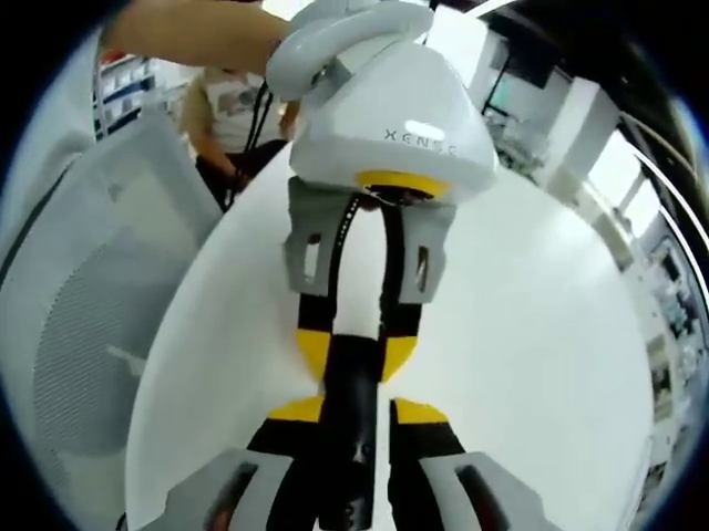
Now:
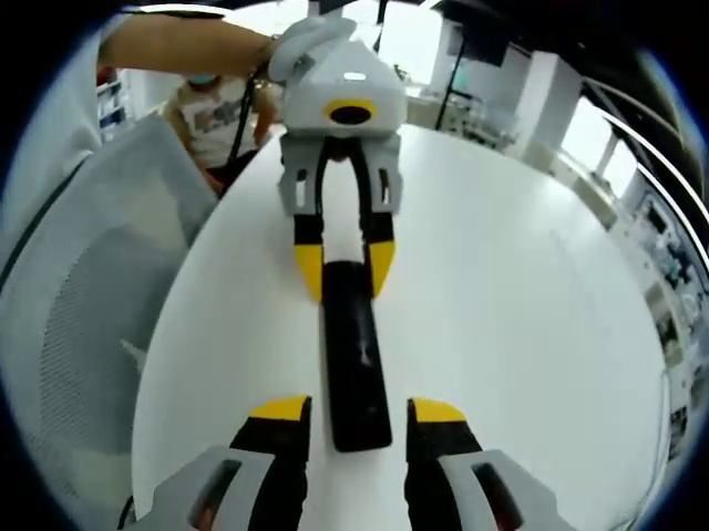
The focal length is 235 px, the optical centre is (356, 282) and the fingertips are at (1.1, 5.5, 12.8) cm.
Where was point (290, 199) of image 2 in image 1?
[297, 269]
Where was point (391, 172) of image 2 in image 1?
[434, 251]
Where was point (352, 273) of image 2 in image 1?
[362, 352]
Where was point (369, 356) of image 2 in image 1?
[364, 453]
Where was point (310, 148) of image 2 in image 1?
[330, 204]
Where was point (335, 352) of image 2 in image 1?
[329, 440]
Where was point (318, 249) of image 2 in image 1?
[326, 336]
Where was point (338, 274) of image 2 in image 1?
[346, 353]
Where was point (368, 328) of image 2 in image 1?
[368, 421]
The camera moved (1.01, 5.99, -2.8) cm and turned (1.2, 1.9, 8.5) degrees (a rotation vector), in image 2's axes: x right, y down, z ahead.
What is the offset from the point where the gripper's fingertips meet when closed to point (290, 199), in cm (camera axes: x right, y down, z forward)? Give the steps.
Match in image 1: (297, 269)
Lens distortion: small
Corrected for the turn = (297, 269) rotated by (-1.2, -1.9, -8.5) degrees = (288, 283)
Shift in y = 283 − 199 = 84 px
Pixels from centre = 283 − 282 = 1 px
Depth = (focal length × move down − pixels from centre × move ahead) ÷ shift = (235 × 5.99 − 1 × (-2.8)) ÷ 84 = (1407.65 − (-2.8)) ÷ 84 = 1410.45 ÷ 84 = 16.8 cm
Right of the camera ≈ -5.1 cm
Down from the camera ≈ -6.4 cm
Offset = (right, down, depth) − fingertips = (-5.1, -6.4, 16.8) − (1.1, 5.5, 12.8) = (-6.2, -11.9, 4.0) cm
If I closed now, would that point be between the fingertips? no
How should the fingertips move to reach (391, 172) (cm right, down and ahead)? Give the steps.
Match in image 1: (434, 251)
Lens distortion: too large to triangulate
Depth by eye ≈ 16.4 cm
Right of the camera ≈ 2.7 cm
Down from the camera ≈ -8.5 cm
Offset = (right, down, depth) − fingertips = (2.7, -8.5, 16.4) − (1.1, 5.5, 12.8) = (1.6, -14.0, 3.6) cm
If I closed now, would that point be between the fingertips? no
